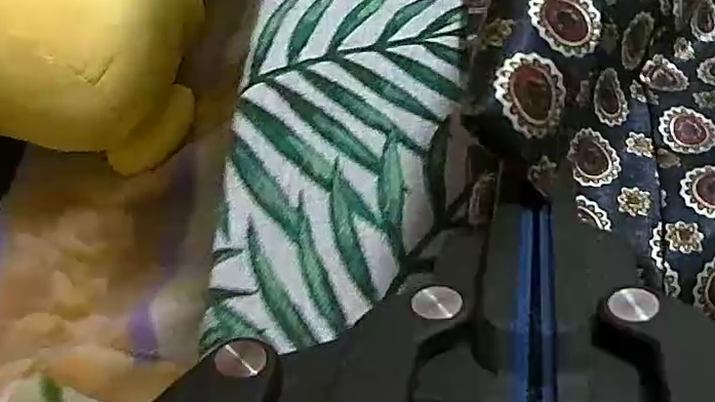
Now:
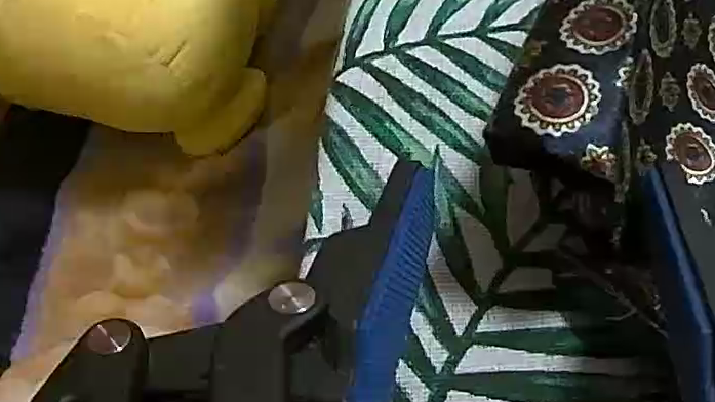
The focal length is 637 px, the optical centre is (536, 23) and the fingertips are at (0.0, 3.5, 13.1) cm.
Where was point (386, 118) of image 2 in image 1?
[288, 132]
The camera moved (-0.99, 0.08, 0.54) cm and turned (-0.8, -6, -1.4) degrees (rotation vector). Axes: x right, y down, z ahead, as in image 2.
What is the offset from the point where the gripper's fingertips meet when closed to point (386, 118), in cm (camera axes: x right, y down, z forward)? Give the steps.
Same point in image 1: (288, 132)
Lens distortion: too large to triangulate
Depth by eye ≈ 14.1 cm
Right of the camera = (x - centre x) × depth / focal length = (386 - 536) × 14.1 / 637 = -3.3 cm
Down from the camera = (y - centre y) × depth / focal length = (118 - 23) × 14.1 / 637 = 2.1 cm
From the fingertips = (right, down, depth) - fingertips = (-3.3, 2.1, 14.1) - (0.0, 3.5, 13.1) = (-3.3, -1.4, 1.0) cm
Would the fingertips close on that exact spot? maybe
